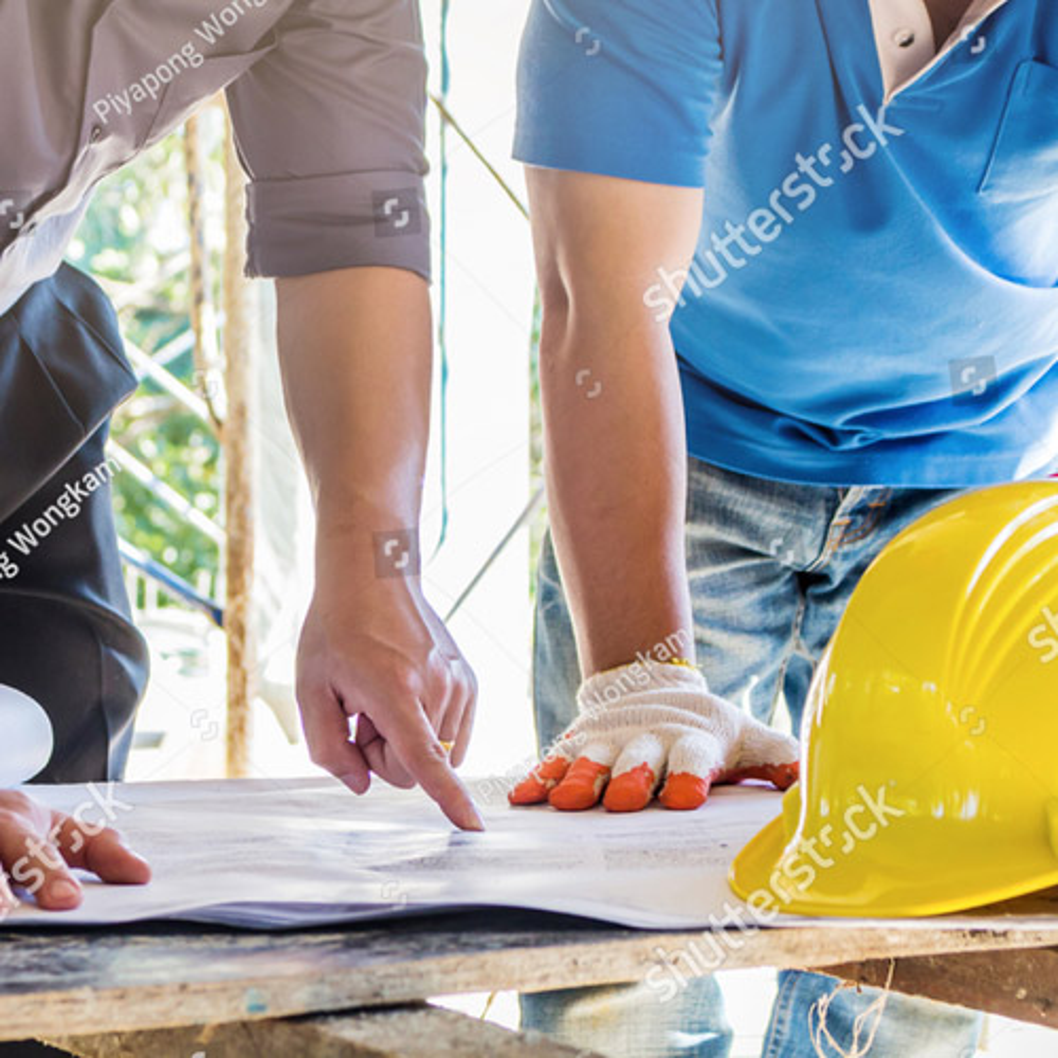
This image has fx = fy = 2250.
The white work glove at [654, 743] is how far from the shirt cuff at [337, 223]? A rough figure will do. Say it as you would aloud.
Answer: Forty-one centimetres.
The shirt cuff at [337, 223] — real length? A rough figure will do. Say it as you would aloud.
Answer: Twelve centimetres.
